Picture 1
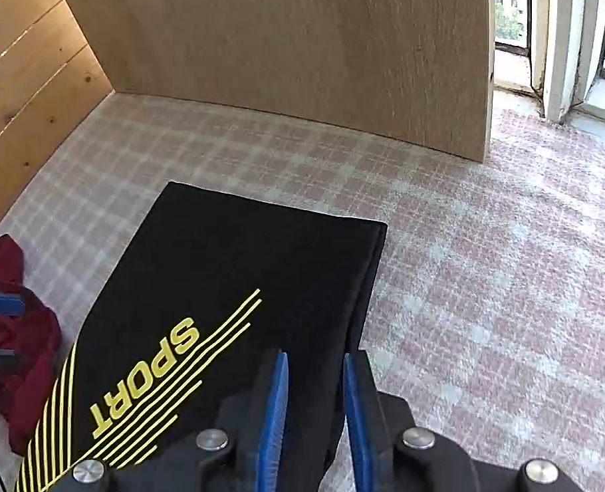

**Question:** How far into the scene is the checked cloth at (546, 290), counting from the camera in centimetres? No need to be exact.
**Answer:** 22

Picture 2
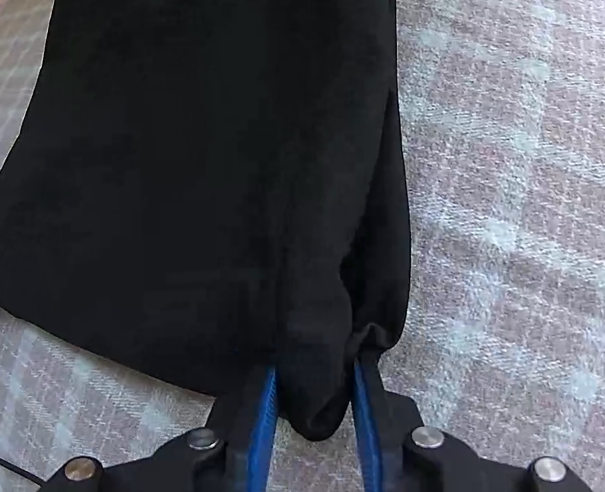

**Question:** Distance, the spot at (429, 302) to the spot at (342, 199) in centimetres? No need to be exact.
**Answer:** 4

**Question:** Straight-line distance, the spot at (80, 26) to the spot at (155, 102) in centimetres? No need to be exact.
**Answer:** 11

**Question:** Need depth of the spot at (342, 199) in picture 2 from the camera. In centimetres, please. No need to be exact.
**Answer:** 12

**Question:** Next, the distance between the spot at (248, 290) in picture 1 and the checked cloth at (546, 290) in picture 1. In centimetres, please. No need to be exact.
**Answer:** 20

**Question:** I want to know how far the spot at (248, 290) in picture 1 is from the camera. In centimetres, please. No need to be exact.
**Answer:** 28

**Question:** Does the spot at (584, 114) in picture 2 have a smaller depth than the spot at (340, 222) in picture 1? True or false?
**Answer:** true

